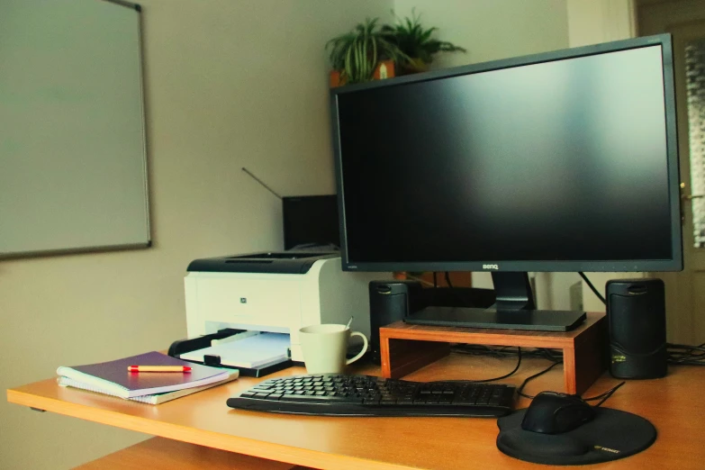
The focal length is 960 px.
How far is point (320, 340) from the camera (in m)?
1.73
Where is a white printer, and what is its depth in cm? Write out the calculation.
Location: (275, 293)
Edges: (185, 295), (389, 275)
Apparent span = sqrt((389 - 185)**2 + (295 - 275)**2) = 205 px
Physical span ~ 41.6 cm
Depth = focal length * physical span / apparent span = 960 * 41.6 / 205 = 194.8 cm
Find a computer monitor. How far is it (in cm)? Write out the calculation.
Location: (515, 172)
Edges: (339, 194), (677, 150)
Apparent span = sqrt((677 - 339)**2 + (194 - 150)**2) = 341 px
Physical span ~ 60.3 cm
Depth = focal length * physical span / apparent span = 960 * 60.3 / 341 = 169.8 cm
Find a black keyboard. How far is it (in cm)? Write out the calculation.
Location: (375, 398)
Edges: (230, 398), (513, 398)
Apparent span = 513 - 230 = 283 px
Physical span ~ 45.6 cm
Depth = focal length * physical span / apparent span = 960 * 45.6 / 283 = 154.7 cm
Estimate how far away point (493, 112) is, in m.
1.72
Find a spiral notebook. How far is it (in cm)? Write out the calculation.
Location: (147, 398)
Edges: (60, 385), (239, 375)
Apparent span = sqrt((239 - 60)**2 + (385 - 375)**2) = 179 px
Physical span ~ 30.7 cm
Depth = focal length * physical span / apparent span = 960 * 30.7 / 179 = 164.6 cm
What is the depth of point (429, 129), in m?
1.79
